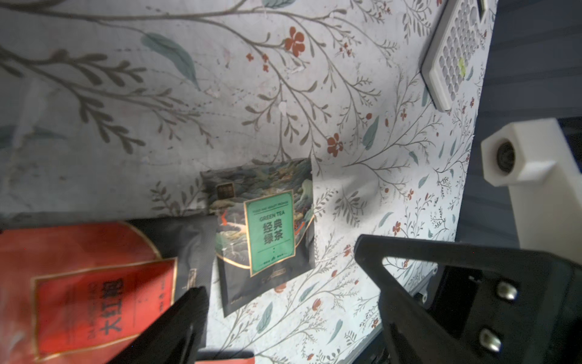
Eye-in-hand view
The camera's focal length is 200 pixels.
### Length of the straight line joining the orange-red-fronted packet at <94, 283> and the surface at <260, 298>? I need it in inches. A rough figure will do.
Roughly 4 inches.

### Would you say the orange-red-fronted packet at <94, 283> is behind the surface at <512, 164>, depth-wise, from the camera's view?
No.

### hey which is further back, the surface at <408, 111> or the surface at <260, 298>
The surface at <408, 111>.

